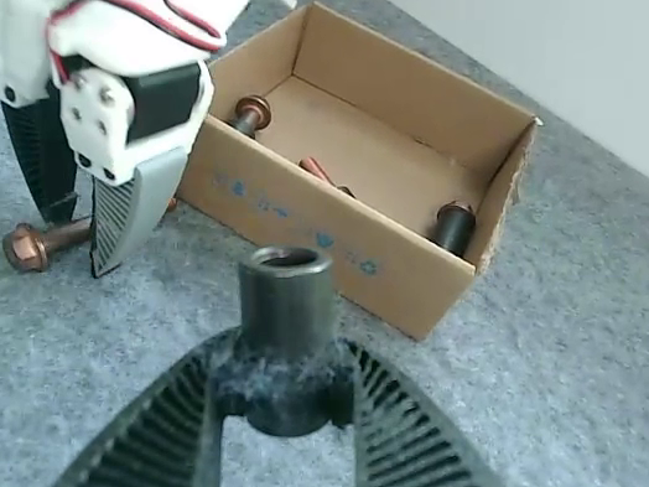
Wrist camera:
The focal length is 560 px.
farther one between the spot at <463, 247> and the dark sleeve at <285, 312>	spot at <463, 247>
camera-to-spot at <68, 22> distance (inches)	6.0
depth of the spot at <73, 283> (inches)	8.9
